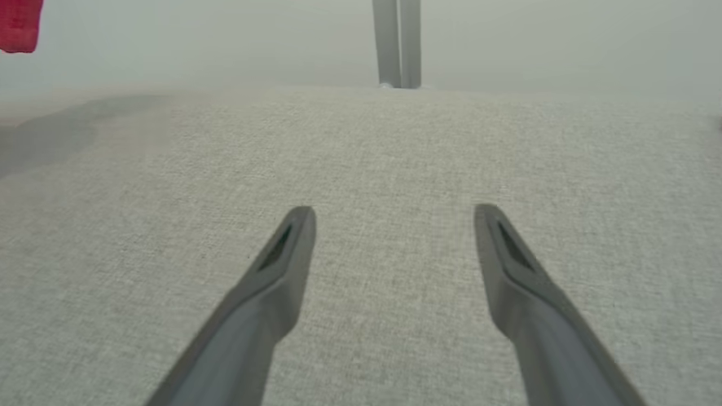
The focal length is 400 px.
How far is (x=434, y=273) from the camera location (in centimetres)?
18.8

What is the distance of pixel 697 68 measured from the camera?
53.2cm

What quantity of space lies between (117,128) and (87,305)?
0.659ft

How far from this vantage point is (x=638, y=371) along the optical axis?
0.14 m

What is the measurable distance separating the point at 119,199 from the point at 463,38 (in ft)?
1.73

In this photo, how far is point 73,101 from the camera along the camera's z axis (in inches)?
16.41

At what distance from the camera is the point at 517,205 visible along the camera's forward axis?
21.7 cm

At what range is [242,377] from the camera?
68 millimetres

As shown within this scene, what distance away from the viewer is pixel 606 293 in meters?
0.17

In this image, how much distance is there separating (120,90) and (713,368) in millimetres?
513

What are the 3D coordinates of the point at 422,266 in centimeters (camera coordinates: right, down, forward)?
(3.0, 3.0, 19.2)

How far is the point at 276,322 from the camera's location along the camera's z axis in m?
0.08

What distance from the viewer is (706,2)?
1.572 feet

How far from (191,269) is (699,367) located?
8.72 inches

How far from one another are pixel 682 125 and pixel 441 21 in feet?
1.33

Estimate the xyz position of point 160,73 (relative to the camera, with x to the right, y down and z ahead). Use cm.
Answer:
(-41.0, -26.5, 82.8)

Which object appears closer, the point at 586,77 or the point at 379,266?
the point at 379,266

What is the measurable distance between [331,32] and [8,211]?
0.53 metres

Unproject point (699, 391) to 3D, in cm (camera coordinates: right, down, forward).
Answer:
(12.1, 6.7, 13.7)

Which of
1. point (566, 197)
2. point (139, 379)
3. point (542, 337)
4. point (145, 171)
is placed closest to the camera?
point (542, 337)

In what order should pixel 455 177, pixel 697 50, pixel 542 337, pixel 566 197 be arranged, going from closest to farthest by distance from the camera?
1. pixel 542 337
2. pixel 566 197
3. pixel 455 177
4. pixel 697 50

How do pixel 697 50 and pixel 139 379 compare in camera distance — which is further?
pixel 697 50

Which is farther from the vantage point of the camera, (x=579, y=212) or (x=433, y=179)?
(x=433, y=179)
